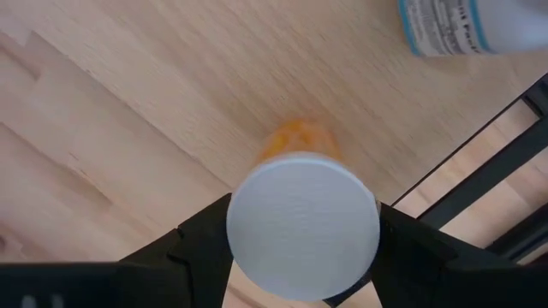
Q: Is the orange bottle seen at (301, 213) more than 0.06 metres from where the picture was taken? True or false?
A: true
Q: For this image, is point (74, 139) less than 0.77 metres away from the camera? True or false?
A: true
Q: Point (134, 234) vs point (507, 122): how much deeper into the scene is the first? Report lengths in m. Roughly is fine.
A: About 0.07 metres further away.
